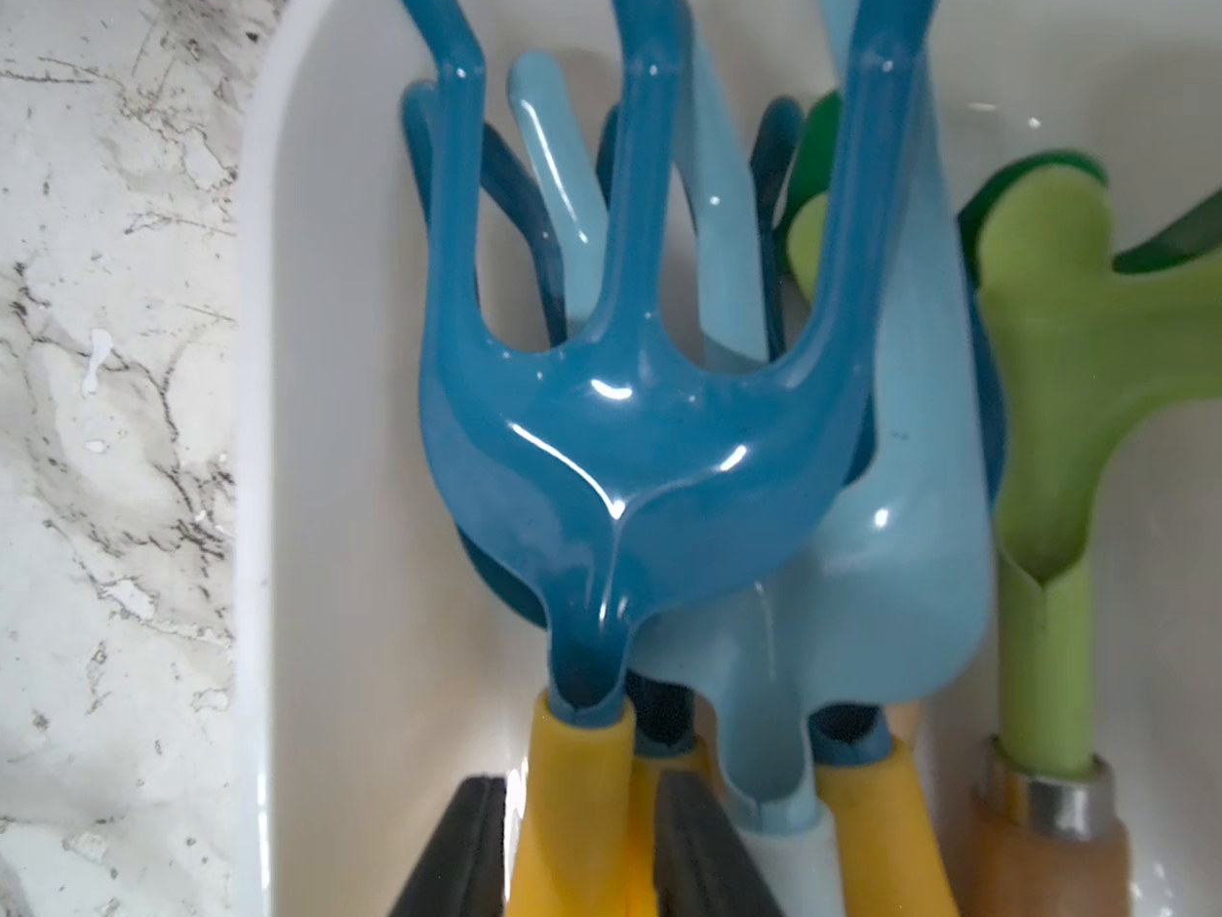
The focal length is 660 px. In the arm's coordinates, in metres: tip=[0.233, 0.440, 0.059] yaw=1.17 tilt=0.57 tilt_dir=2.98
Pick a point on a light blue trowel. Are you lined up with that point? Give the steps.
Light blue trowel: pixel (888, 525)
Where the gripper would land: (564, 822)
Error right in the image ≈ 0.046 m
Error up in the image ≈ 0.040 m
Image right, in the arm's axes = (cos(yaw), sin(yaw)) = (cos(1.17), sin(1.17)) = (0.390, 0.921)
Image up, in the arm's axes = (-sin(yaw), cos(yaw)) = (-0.921, 0.390)
Move = error right × image right + error up × image up = 0.046 × (0.390, 0.921) + 0.040 × (-0.921, 0.390) = (-0.019, 0.058) m
New position = tip + move = (0.233, 0.440) + (-0.019, 0.058) = (0.214, 0.498) m
Distance to move = √((-0.019)² + 0.058²) = 0.061 m
Lined up (within 0.02 m)? 0.061 ≥ 0.02, so no
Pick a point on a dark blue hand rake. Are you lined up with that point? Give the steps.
Dark blue hand rake: pixel (635, 454)
Where the gripper would land: (564, 822)
Error right in the image ≈ 0.010 m
Error up in the image ≈ 0.050 m
Image right, in the arm's axes = (cos(yaw), sin(yaw)) = (cos(1.17), sin(1.17)) = (0.390, 0.921)
Image up, in the arm's axes = (-sin(yaw), cos(yaw)) = (-0.921, 0.390)
Move = error right × image right + error up × image up = 0.010 × (0.390, 0.921) + 0.050 × (-0.921, 0.390) = (-0.042, 0.029) m
New position = tip + move = (0.233, 0.440) + (-0.042, 0.029) = (0.191, 0.469) m
Distance to move = √((-0.042)² + 0.029²) = 0.051 m
Lined up (within 0.02 m)? 0.051 ≥ 0.02, so no
